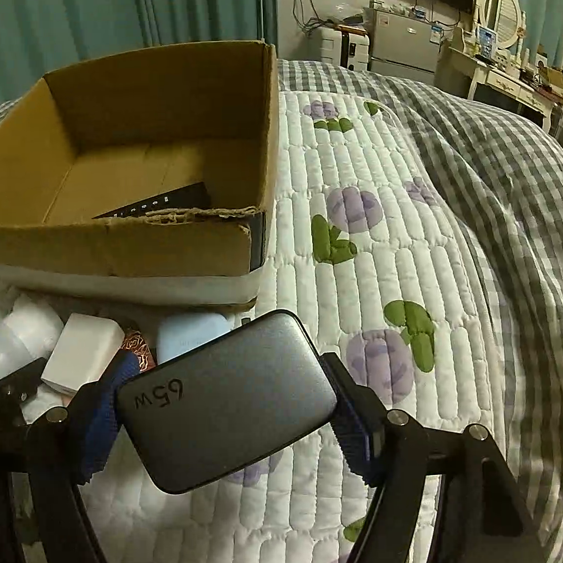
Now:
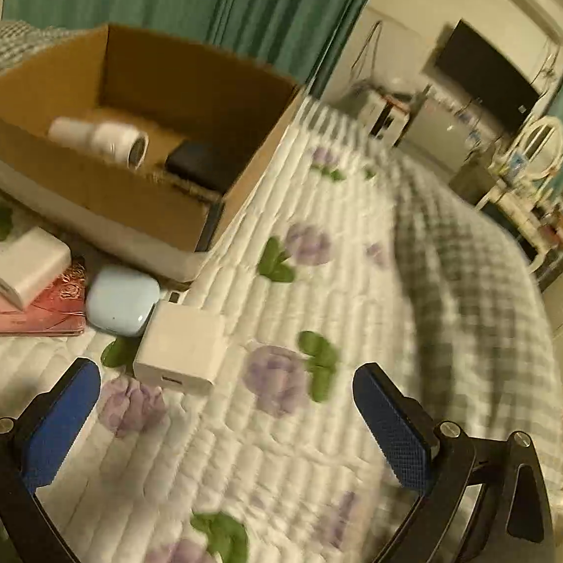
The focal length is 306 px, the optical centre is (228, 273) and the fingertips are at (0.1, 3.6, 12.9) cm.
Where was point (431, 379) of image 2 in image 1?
[518, 301]
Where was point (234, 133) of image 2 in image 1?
[228, 125]
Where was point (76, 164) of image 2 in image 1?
[80, 237]
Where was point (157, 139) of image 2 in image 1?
[152, 166]
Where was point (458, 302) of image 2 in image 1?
[513, 208]
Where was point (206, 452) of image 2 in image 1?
[338, 466]
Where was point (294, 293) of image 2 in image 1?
[361, 267]
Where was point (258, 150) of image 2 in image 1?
[268, 135]
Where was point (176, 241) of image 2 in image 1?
[226, 270]
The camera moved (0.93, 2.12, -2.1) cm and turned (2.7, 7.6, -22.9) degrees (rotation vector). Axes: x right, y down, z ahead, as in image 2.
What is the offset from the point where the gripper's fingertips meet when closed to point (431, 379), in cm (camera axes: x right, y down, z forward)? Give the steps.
Same point in image 1: (518, 301)
Lens distortion: too large to triangulate
Depth by eye ≈ 18.6 cm
Right of the camera ≈ 15.5 cm
Down from the camera ≈ 8.1 cm
Offset = (right, down, depth) − fingertips = (15.5, 8.1, 18.6) − (0.1, 3.6, 12.9) = (15.4, 4.5, 5.7) cm
If I closed now, would that point be between the fingertips? no
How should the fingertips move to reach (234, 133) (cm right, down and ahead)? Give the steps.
Same point in image 1: (228, 125)
Lens distortion: noticeable, but triangulation still works here
With the camera's turn undone = (228, 125) rotated by (-2.7, -7.6, 22.9) degrees = (242, 146)
Shift in y = 146 − 133 = 13 px
Pixels from centre = 146 − 273 = -127 px
Depth = (focal length × move down − pixels from centre × move ahead) ÷ shift = (306 × 2.12 − (-127) × (-2.1)) ÷ 13 = (648.72 − 266.7) ÷ 13 = 382.02 ÷ 13 = 29.4 cm
Right of the camera ≈ 0.7 cm
Down from the camera ≈ -14.5 cm
Offset = (right, down, depth) − fingertips = (0.7, -14.5, 29.4) − (0.1, 3.6, 12.9) = (0.6, -18.1, 16.5) cm
If I closed now, would that point be between the fingertips? no
